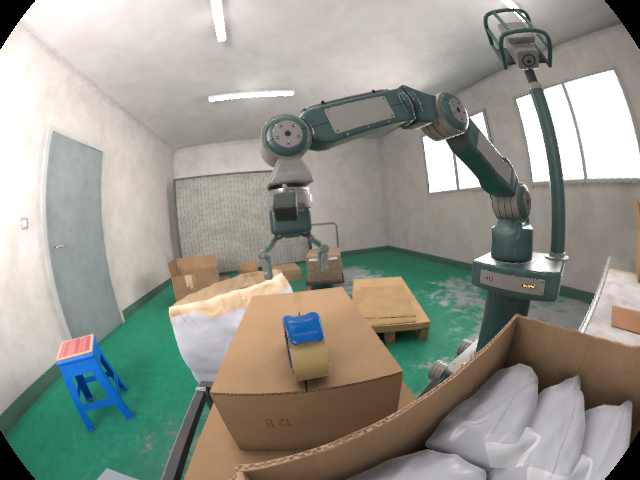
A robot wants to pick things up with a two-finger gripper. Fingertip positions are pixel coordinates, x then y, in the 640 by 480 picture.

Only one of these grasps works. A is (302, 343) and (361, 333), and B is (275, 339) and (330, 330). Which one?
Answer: B

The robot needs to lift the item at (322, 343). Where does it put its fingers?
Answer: [[280, 344], [330, 336]]

